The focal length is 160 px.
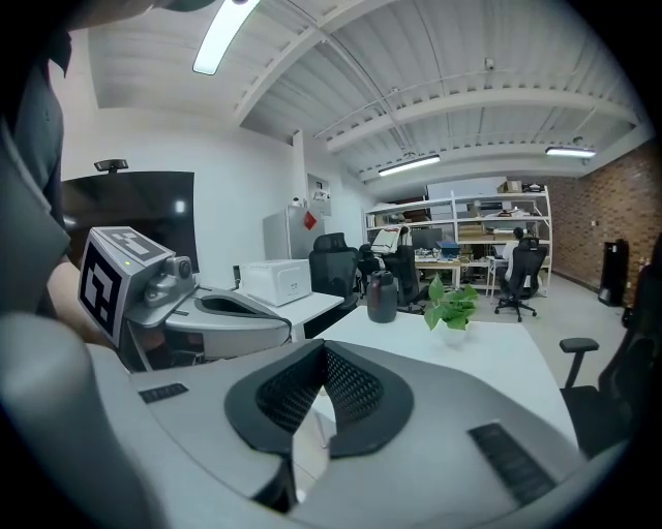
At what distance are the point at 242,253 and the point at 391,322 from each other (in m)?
1.579

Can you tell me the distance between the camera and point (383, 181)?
3.571 meters

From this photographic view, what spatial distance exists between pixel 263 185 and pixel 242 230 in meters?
0.644

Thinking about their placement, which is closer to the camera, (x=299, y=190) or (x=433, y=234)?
(x=299, y=190)

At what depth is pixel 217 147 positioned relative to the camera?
50.49 inches

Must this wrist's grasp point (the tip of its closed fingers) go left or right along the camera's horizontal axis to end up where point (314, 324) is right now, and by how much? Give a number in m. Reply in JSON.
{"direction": "left", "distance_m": 0.063}

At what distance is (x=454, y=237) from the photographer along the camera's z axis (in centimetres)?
244.5

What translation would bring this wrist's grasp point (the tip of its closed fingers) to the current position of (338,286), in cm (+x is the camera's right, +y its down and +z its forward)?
(11.4, 17.5, 127.4)

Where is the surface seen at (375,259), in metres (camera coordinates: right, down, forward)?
(0.769, -0.023, 2.378)

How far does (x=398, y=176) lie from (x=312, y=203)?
8.464 ft

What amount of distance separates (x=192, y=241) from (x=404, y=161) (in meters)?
3.864

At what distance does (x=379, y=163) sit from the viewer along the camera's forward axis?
3.098 metres

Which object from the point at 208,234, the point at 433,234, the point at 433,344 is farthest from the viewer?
the point at 433,234

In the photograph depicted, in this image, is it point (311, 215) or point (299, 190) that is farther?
point (299, 190)

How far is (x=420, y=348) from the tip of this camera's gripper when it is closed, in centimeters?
51.7

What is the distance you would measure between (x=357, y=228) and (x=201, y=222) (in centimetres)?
287.6

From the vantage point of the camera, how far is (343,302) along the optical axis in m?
1.010

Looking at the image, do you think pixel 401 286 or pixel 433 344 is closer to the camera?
pixel 433 344

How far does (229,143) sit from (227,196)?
2.249 ft

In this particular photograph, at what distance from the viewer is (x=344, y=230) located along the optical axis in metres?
2.959

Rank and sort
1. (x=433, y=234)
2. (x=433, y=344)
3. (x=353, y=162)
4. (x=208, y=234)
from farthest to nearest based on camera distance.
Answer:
(x=353, y=162) > (x=433, y=234) > (x=208, y=234) > (x=433, y=344)

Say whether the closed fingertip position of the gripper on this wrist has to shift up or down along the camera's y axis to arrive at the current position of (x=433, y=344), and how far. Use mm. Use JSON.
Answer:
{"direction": "down", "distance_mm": 233}

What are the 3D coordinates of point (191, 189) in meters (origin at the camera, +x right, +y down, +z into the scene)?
(-0.910, -0.485, 0.802)

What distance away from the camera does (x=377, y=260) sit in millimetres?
2379

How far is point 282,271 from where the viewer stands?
0.894m

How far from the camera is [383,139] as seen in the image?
222.8cm

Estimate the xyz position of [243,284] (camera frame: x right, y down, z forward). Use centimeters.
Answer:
(-67.9, 19.1, 118.1)
